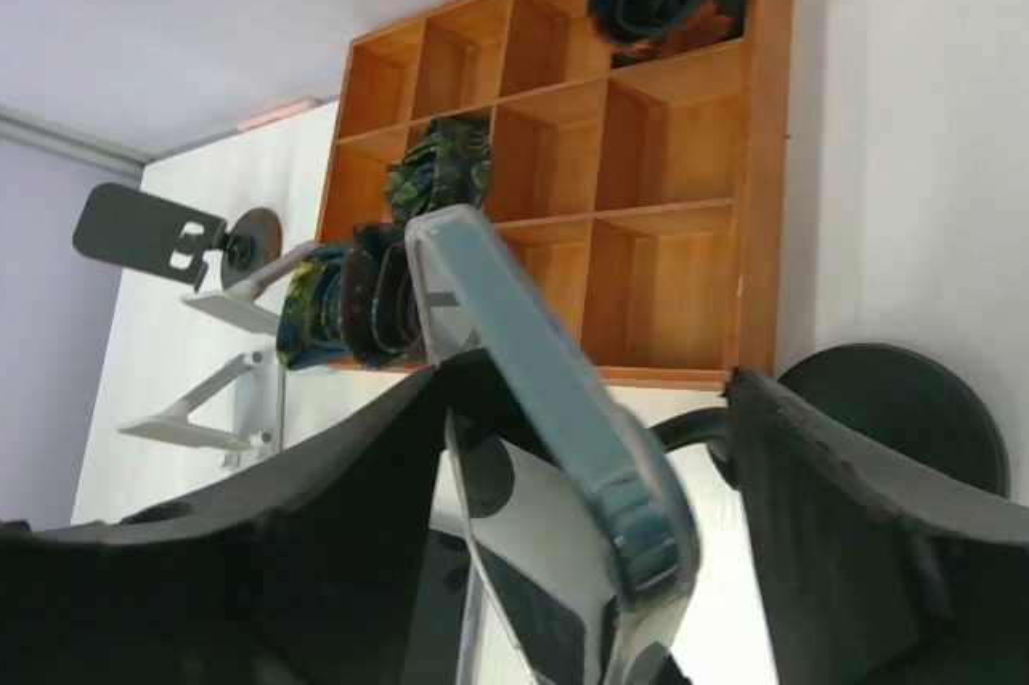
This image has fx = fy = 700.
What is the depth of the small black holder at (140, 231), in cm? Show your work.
True size ≈ 6.7 cm
Opposite edges: (170, 280), (183, 206)
Size in pixels = √((183 − 170)² + (280 − 206)²) = 75 px
Distance from the camera = focal length × true size ÷ size in pixels = 700 × 6.7 ÷ 75 = 62.5 cm
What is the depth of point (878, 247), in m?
0.336
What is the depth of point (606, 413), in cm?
10.4
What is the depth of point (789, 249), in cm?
36.1
